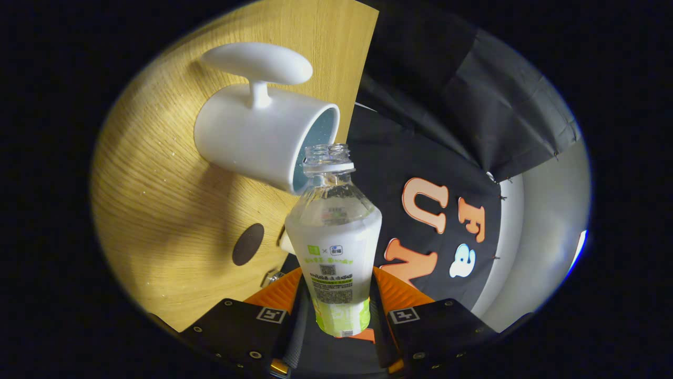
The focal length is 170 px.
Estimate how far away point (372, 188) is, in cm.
78.8
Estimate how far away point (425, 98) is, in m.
0.749
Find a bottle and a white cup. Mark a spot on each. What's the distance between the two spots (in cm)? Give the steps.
Bottle: pixel (333, 220), depth ≈ 8.4 cm
White cup: pixel (258, 124), depth ≈ 6.8 cm
Gap across the image ≈ 6.3 cm
Depth gap = 8.4 - 6.8 = 1.6 cm
Straight-line distance = sqrt(gap across the image^2 + depth gap^2) = sqrt(6.3^2 + 1.6^2) = 6.5 cm
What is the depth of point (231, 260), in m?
0.210
